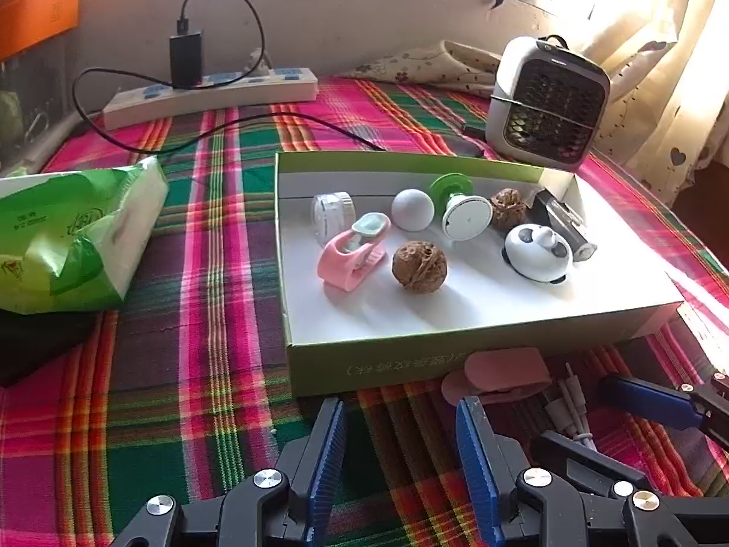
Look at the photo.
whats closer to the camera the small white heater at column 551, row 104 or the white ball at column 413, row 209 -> The white ball, I think.
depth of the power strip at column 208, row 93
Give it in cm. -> It's about 31 centimeters away.
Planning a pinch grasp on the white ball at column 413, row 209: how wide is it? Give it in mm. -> Approximately 26 millimeters.
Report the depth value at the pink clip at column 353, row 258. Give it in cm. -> I'd say 17 centimeters.
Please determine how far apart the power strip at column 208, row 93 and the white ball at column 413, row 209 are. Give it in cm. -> Somewhere around 29 centimeters.
